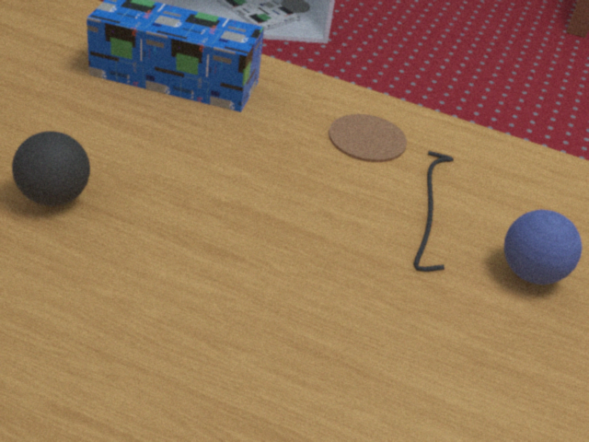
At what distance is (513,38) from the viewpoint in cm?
267.6

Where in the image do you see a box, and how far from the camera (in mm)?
(175, 52), 837 mm

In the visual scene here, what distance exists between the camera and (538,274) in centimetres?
68.0

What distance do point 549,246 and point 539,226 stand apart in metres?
0.019

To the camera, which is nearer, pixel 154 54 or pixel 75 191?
pixel 75 191

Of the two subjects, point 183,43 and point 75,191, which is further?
point 183,43

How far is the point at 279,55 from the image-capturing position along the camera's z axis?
2.383 meters

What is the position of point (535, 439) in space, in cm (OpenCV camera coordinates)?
(17.9, 16.2, 58.3)

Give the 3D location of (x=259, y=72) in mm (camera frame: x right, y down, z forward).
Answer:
(-41, -172, 906)

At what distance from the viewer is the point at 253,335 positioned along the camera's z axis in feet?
2.050

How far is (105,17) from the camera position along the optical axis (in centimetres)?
84.2

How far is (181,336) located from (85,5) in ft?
1.857

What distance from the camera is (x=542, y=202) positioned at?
2.655ft

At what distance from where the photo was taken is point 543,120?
229.0cm

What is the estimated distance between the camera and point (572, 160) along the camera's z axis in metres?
0.875

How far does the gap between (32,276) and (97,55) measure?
31.7 cm

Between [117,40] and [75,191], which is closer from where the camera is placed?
[75,191]

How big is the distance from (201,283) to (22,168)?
0.182 meters
